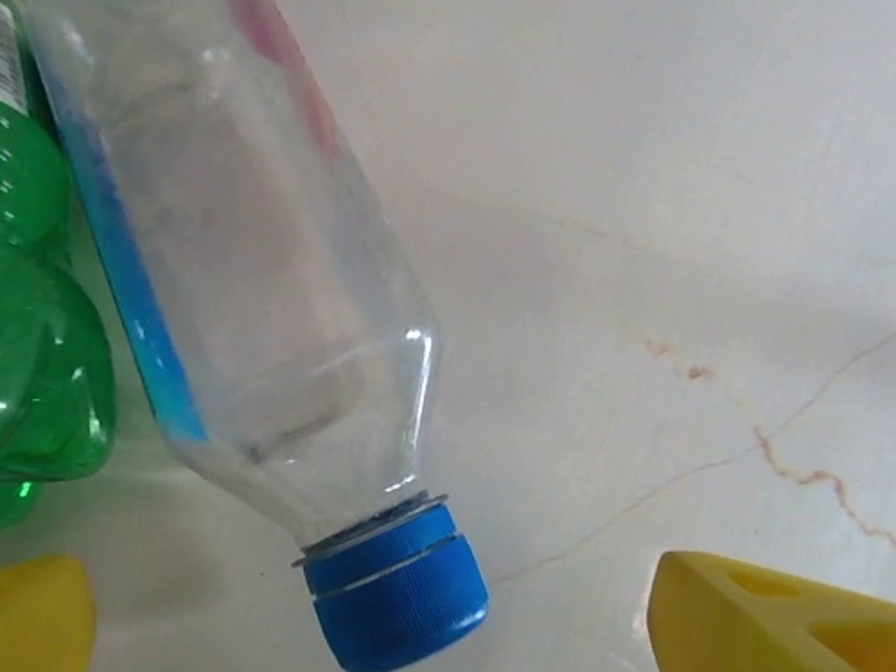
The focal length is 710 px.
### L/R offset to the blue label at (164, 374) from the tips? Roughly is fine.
4 centimetres to the left

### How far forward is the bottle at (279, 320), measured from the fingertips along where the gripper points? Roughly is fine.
4 centimetres

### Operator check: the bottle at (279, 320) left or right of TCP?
left

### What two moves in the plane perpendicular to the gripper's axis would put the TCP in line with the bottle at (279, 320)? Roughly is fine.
2 centimetres to the left, 2 centimetres up

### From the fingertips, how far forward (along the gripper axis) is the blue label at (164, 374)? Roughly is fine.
4 centimetres

